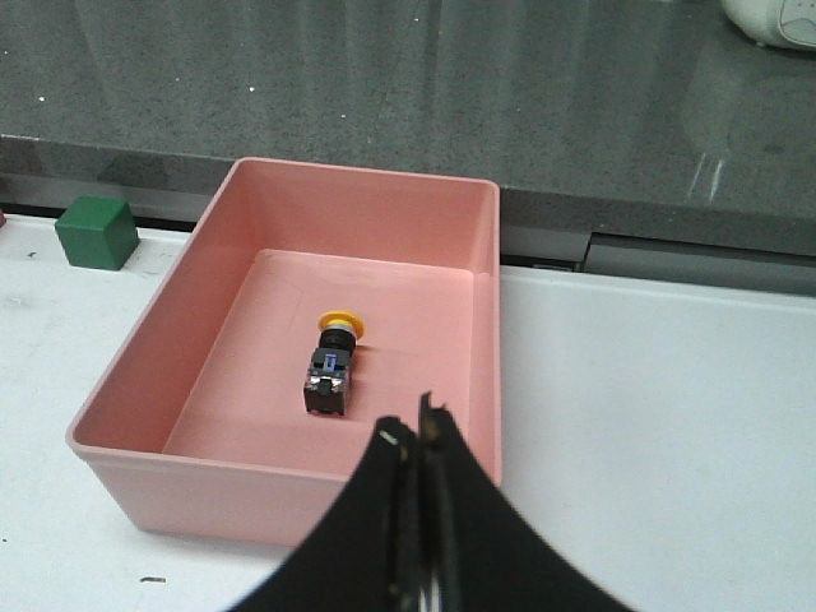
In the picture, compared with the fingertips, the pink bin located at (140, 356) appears higher.
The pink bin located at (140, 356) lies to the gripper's left.
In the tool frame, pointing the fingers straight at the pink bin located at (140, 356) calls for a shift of 177 mm left and 114 mm down.
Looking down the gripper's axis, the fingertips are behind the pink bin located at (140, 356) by 273 mm.
